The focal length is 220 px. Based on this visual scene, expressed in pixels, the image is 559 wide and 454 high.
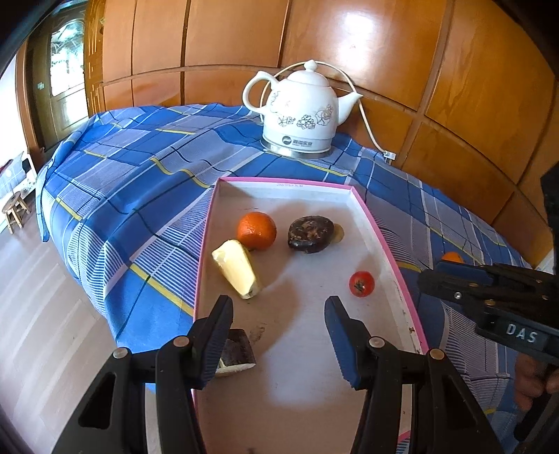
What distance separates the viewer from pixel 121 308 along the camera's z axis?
16.3 centimetres

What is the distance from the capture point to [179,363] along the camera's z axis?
0.062 meters

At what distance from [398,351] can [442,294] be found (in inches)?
3.35

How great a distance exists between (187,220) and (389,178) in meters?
0.401

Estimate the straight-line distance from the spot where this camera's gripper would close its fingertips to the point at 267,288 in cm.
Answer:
6.5

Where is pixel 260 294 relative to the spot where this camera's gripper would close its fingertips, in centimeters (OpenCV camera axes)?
(-1.5, 1.1, 5.9)

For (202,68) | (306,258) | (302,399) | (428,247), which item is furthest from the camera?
(202,68)

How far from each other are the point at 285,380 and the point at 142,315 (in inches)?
5.50

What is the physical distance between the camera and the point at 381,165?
0.443 metres

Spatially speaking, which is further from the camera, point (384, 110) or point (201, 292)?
point (384, 110)

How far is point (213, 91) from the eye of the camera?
560mm

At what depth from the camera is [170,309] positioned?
167 millimetres

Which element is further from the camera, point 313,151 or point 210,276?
point 313,151

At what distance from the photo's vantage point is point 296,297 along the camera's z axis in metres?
0.192

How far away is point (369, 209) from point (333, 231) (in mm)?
108

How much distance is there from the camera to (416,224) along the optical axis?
0.314 metres

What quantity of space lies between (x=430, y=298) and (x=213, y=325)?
22.8cm

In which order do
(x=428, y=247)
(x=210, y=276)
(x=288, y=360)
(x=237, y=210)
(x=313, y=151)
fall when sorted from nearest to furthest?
(x=288, y=360), (x=210, y=276), (x=237, y=210), (x=428, y=247), (x=313, y=151)

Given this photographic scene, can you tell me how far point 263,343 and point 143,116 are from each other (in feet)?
2.461

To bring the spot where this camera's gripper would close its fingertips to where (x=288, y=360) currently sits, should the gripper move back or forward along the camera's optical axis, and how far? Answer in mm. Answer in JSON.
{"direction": "forward", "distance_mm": 22}

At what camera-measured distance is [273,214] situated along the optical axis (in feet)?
0.863

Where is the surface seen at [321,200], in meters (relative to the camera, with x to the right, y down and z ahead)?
(0.062, -0.060, 0.293)

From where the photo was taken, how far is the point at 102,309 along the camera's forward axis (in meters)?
0.167

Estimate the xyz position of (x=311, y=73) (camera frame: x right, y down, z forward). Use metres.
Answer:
(0.063, -0.321, 0.307)

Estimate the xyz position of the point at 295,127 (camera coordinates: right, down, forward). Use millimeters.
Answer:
(33, -208, 347)

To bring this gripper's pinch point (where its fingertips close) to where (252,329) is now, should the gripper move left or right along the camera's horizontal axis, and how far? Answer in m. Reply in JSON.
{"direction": "left", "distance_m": 0.021}
